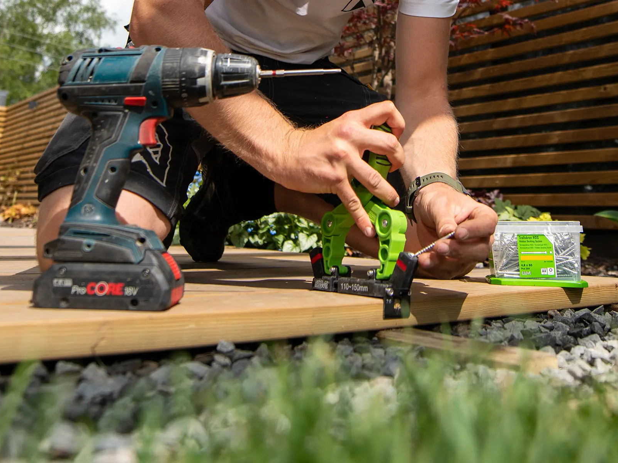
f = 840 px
Prompt: From where this photo was taken, how far away is the green decking jig at [386, 251], in m?
Response: 0.830 m

Prompt: To grasp the green decking jig at [386, 251], what opening width is needed, in m?
Response: 0.107 m

Prompt: Please tell me how long the green decking jig at [386, 251] is. Measure in m.
Response: 0.189 m

Prompt: Out of the black shorts at [199, 146] and the cordless drill at [105, 168], which is closer in?
Response: The cordless drill

